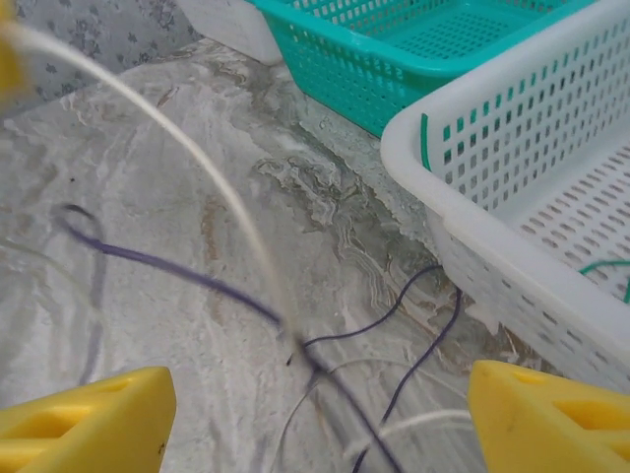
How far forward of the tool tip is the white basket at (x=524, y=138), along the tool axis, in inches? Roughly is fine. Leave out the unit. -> 7
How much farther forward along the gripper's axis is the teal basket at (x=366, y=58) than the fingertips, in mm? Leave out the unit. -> 218
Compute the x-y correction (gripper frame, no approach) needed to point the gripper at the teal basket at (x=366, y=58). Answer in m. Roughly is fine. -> right by 0.03, then up by 0.07
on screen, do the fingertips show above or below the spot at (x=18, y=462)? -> above
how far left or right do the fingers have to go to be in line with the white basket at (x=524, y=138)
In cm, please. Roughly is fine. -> right by 13
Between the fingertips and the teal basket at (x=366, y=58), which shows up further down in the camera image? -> the fingertips
